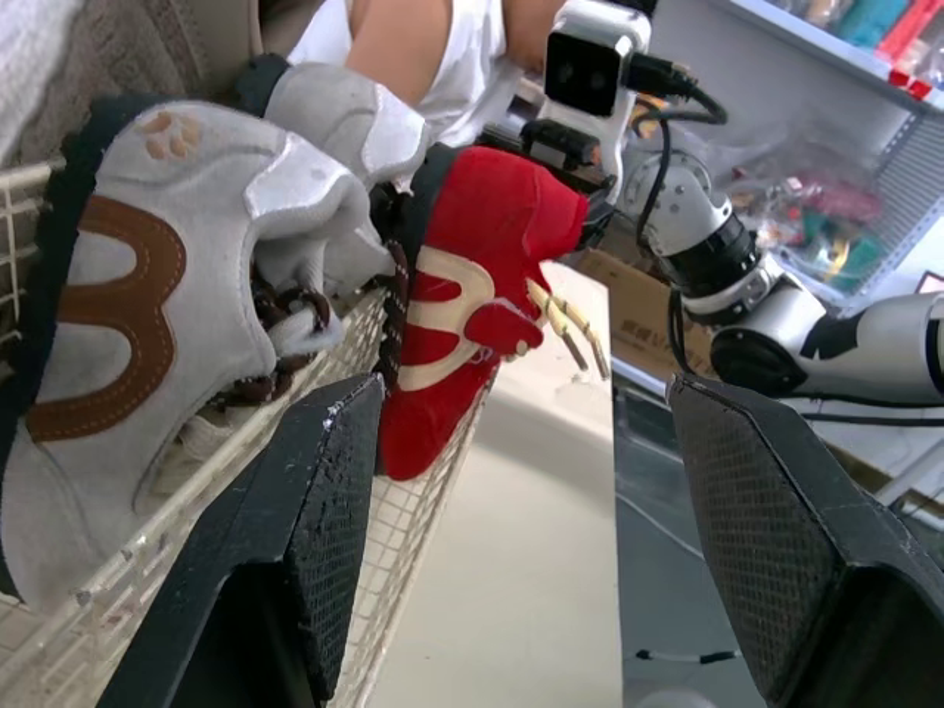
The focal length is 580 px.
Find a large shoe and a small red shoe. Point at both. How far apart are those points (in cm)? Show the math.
Large shoe: at (165, 198), depth ~ 14.4 cm
Small red shoe: at (499, 217), depth ~ 22.2 cm
Difference across the image ~ 8.7 cm
Depth difference = 22.2 - 14.4 = 7.8 cm
Distance = sqrt(difference across the image**2 + depth difference**2) = sqrt(8.7**2 + 7.8**2) = 11.7 cm
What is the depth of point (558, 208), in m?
0.228
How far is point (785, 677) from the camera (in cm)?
6.7
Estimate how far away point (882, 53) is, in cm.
122.6
